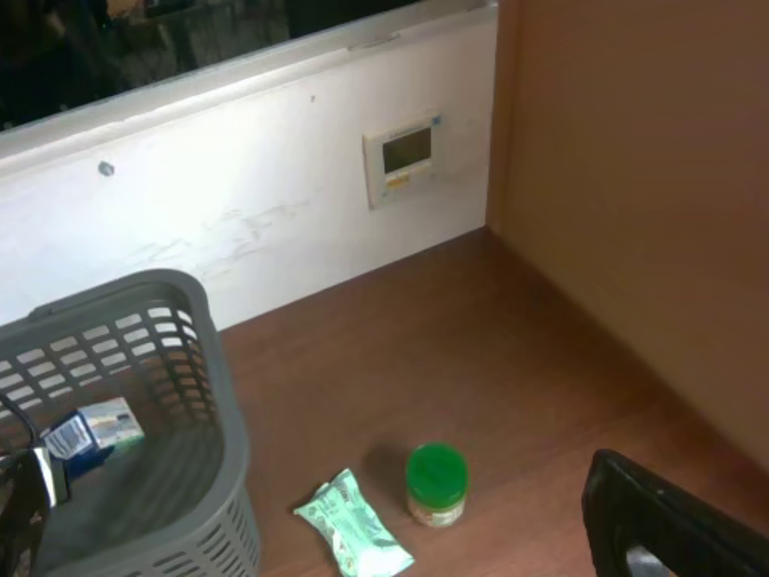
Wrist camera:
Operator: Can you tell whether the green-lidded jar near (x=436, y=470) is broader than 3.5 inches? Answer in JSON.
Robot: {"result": false}
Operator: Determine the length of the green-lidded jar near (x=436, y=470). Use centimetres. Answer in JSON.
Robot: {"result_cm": 9.2}
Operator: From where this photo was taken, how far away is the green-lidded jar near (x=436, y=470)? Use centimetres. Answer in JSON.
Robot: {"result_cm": 55.7}
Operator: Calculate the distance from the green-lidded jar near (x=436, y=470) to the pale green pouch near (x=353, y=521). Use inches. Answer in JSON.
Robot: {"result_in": 4.6}
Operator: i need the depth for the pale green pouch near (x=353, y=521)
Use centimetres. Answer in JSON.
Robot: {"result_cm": 58.9}
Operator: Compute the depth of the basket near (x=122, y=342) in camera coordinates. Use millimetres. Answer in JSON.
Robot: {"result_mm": 591}
